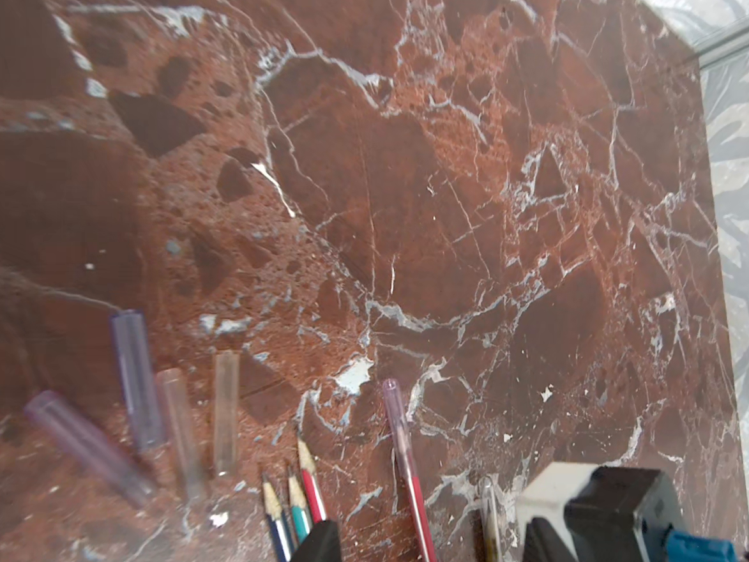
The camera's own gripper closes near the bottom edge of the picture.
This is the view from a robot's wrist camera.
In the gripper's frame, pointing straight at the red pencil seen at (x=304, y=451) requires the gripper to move down.
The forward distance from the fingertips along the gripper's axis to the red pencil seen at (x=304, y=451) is 7.8 cm.
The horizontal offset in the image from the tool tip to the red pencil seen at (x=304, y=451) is 5.6 cm to the left.
